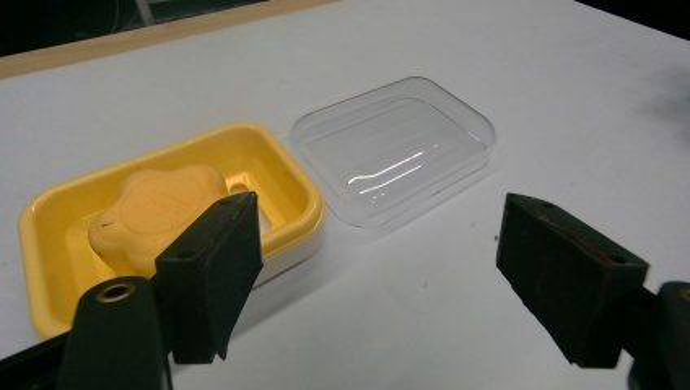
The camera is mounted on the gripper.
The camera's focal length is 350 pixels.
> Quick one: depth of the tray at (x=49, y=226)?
0.171 meters
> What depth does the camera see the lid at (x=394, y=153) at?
0.254 meters
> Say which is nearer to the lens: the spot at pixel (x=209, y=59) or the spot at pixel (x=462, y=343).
the spot at pixel (x=462, y=343)
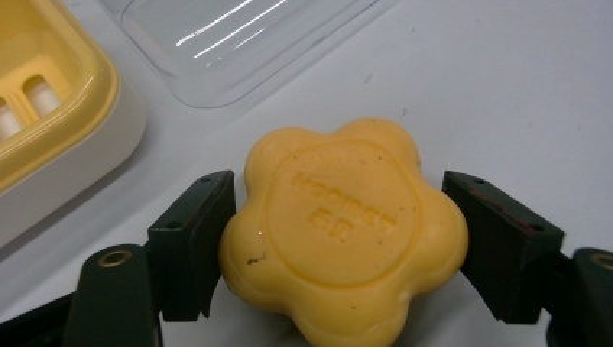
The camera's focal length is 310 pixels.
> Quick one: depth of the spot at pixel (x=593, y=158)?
0.113 meters
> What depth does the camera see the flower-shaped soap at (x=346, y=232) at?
0.065 meters
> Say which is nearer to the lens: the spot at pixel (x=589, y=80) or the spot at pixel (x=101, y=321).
the spot at pixel (x=101, y=321)
